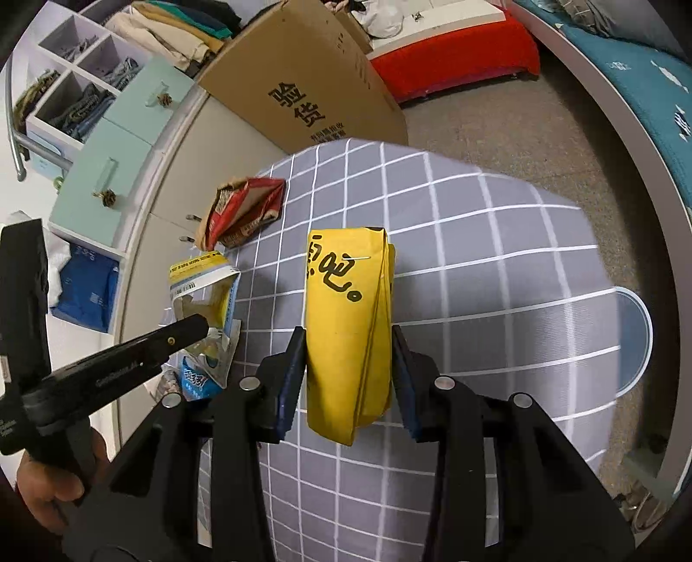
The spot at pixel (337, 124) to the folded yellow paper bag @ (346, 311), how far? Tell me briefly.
Close to 98.0 cm.
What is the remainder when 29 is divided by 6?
The remainder is 5.
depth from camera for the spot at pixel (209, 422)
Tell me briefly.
Somewhere near 6.3 cm.
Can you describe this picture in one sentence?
A black gripper is positioned around a folded yellow packet above a grey checked cloth in a cluttered room, with drawers, a cardboard box and a bed around it.
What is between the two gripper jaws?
A folded yellow packet
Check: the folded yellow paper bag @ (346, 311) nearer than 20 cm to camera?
yes
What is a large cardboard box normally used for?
It is used for packing, storing or shipping things.
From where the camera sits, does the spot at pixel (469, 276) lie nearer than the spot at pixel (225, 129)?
yes
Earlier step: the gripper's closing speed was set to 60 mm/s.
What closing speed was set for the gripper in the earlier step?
60 mm/s
